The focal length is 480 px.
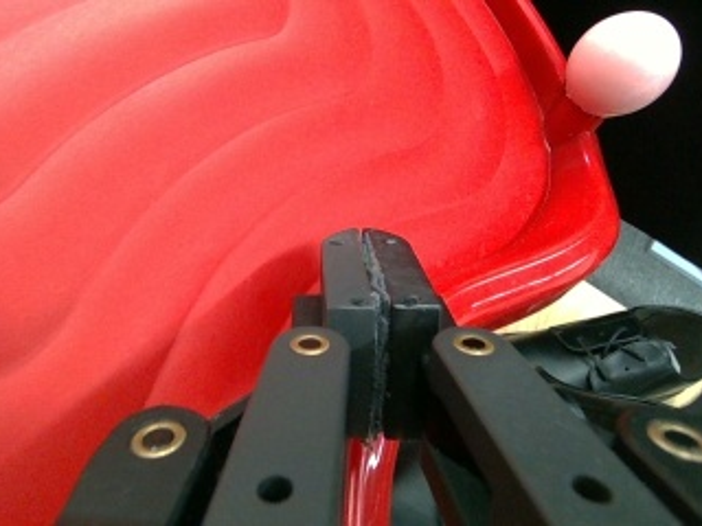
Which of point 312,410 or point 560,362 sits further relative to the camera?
point 560,362

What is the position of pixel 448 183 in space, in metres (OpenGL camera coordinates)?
(0.031, 0.026, -0.157)

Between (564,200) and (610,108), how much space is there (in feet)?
0.107

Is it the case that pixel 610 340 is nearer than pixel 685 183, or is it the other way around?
pixel 610 340

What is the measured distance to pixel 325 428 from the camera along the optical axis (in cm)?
5.7

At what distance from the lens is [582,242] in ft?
0.451

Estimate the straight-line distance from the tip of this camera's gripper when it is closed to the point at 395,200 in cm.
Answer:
4.4

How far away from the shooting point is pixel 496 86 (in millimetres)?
175

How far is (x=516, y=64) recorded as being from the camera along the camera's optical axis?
0.178 metres

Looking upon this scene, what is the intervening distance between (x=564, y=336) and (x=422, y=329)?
41.8 cm

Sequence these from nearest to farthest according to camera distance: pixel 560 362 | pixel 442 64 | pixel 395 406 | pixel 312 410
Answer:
1. pixel 312 410
2. pixel 395 406
3. pixel 442 64
4. pixel 560 362

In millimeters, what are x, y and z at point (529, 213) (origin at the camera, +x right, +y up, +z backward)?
(57, 16, -158)

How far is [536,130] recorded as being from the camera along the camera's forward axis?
174 millimetres

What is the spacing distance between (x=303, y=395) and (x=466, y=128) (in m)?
0.131

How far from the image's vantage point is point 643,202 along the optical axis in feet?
4.573

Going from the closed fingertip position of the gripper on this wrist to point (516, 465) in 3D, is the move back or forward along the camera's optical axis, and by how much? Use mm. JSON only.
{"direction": "back", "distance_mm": 59}

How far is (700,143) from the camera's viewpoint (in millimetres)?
1185

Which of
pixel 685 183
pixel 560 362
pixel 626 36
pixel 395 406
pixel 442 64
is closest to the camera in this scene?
pixel 395 406

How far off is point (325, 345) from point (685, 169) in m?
1.468

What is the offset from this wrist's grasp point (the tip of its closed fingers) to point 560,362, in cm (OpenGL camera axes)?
(18.2, -8.6, -32.2)

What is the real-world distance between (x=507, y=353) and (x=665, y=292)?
1723 mm

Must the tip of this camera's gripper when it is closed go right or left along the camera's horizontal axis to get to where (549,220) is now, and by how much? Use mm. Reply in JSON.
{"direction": "right", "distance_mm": 60}

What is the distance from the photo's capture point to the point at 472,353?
7.2cm

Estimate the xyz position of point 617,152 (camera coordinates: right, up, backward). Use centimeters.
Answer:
(70.0, 29.3, -130.9)

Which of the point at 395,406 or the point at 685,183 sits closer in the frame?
the point at 395,406

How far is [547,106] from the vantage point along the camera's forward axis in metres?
0.174
